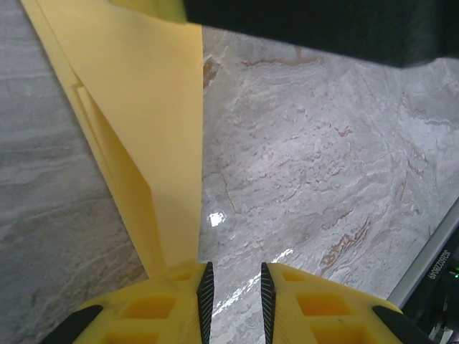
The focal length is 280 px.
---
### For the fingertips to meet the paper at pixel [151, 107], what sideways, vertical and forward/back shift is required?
Left by 1.0in, up by 2.1in, forward by 0.5in

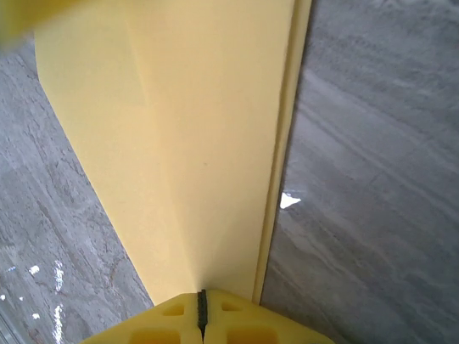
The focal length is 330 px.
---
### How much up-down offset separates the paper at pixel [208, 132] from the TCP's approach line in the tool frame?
Up by 1.9in

